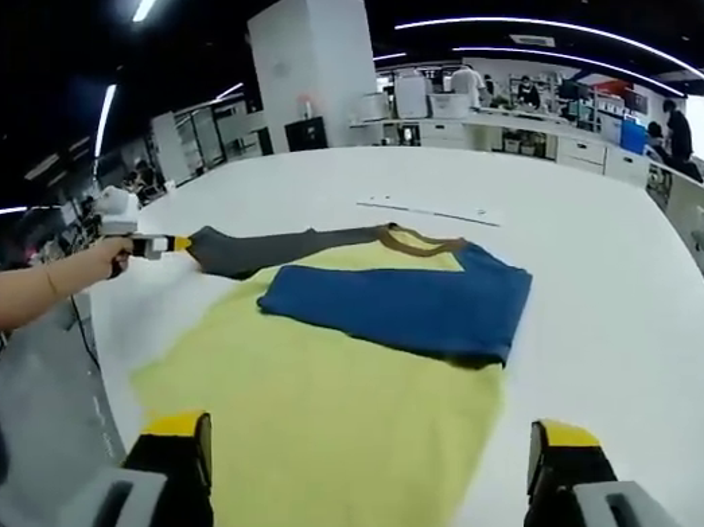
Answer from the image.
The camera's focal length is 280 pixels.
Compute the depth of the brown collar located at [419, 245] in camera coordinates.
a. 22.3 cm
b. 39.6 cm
b
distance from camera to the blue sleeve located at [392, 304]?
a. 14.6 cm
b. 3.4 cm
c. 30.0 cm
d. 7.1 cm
c
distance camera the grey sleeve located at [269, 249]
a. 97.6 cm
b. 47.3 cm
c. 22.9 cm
b
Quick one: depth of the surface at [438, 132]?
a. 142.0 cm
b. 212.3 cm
b
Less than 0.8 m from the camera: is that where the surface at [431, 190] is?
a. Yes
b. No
a
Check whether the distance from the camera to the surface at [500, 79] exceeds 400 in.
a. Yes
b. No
b
